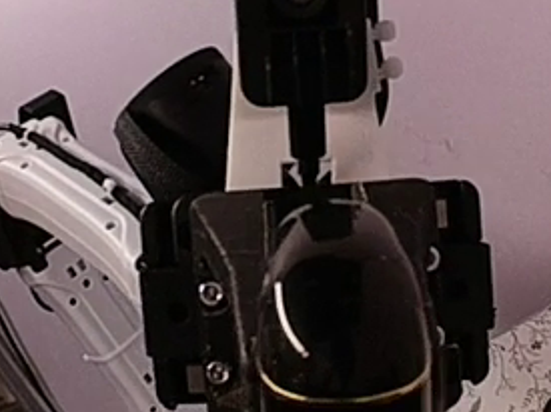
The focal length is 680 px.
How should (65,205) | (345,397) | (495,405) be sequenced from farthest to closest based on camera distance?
(495,405), (65,205), (345,397)

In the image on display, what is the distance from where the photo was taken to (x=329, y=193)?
0.611ft

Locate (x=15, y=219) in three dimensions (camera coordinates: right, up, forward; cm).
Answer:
(-18.9, -1.3, 47.4)

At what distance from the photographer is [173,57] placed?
706 mm

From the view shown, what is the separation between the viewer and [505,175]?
0.739 meters

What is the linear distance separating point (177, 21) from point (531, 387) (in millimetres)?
514

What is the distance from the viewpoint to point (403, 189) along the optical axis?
177 millimetres

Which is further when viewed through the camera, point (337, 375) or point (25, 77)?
point (25, 77)

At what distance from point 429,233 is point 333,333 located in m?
0.103

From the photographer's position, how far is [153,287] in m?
0.192

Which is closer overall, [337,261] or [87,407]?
[337,261]

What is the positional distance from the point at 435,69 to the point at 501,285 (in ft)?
0.893

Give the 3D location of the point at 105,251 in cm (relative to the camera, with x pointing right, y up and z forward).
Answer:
(-9.6, -2.7, 38.1)

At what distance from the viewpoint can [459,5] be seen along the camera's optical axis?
2.246 feet

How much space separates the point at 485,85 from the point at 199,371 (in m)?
0.597

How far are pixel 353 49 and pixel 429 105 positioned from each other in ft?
1.838

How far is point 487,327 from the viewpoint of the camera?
0.194 metres

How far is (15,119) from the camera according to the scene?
28.71 inches

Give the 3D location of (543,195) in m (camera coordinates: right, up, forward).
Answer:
(0.308, 0.008, 0.747)

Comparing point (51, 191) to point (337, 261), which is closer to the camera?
point (337, 261)

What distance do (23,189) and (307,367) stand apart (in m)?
0.386

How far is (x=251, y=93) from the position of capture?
0.186 metres

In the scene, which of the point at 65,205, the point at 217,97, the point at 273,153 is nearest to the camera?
the point at 273,153
